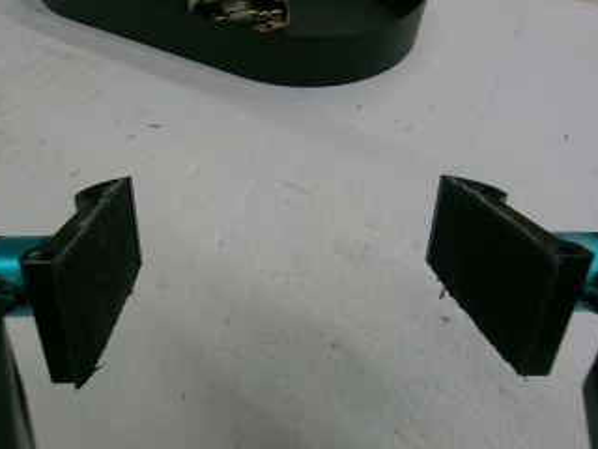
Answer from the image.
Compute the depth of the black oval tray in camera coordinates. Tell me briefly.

Approximately 8.2 in.

